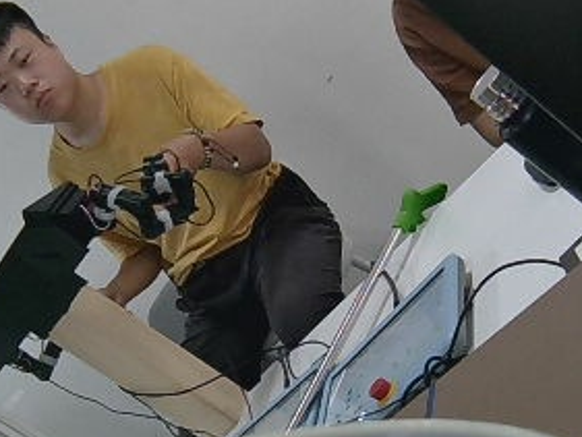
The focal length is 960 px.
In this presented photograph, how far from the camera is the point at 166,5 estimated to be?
9.313 feet

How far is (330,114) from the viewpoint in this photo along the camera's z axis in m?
2.927

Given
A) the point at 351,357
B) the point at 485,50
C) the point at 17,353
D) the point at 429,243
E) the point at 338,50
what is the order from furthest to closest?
the point at 338,50
the point at 17,353
the point at 429,243
the point at 351,357
the point at 485,50

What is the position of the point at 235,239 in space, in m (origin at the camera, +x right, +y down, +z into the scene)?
(-0.126, 0.047, 2.154)

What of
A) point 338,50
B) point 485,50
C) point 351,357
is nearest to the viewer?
point 485,50

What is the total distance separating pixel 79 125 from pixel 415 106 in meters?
1.085

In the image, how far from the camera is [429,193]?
5.461 ft

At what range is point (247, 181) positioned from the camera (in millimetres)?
2179

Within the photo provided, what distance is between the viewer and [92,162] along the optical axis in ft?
7.469

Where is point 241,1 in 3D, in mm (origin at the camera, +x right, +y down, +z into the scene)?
(-142, -612, 2799)

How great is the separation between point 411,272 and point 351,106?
4.695 ft

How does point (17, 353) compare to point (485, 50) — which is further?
point (17, 353)

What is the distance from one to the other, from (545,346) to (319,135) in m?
2.203

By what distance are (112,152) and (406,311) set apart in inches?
43.72

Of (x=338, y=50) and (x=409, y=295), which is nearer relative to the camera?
(x=409, y=295)

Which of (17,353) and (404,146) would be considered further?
(404,146)

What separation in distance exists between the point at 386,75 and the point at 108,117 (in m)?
0.942

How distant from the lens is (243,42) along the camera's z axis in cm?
285.7

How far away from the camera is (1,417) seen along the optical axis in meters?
1.050

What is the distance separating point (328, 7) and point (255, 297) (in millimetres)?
1016

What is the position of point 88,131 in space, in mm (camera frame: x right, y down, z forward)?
(-463, -197, 2211)

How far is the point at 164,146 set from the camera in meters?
2.122

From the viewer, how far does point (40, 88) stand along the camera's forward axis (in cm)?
207.9
